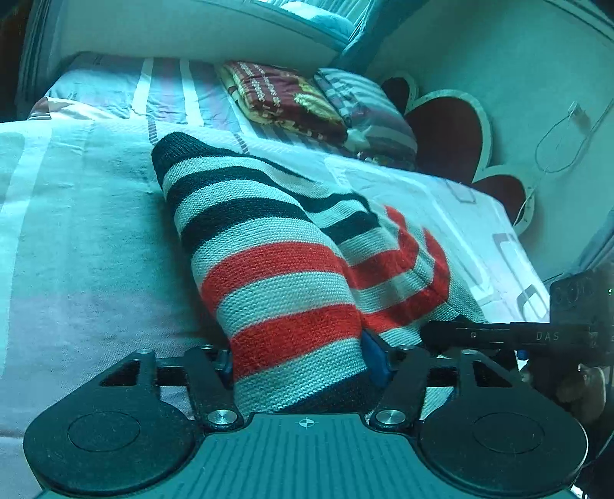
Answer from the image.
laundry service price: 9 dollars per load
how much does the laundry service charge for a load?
9 dollars per load
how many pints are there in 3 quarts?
there are 6 pints in 3 quarts.
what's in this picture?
a striped knit garment lies on a bed with a gripper in front of it, and there are pillows further back.
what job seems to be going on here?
it looks like a piece of clothing is being handled or folded on a bed.
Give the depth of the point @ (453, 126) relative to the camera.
144.3 centimetres
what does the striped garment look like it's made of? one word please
yarn
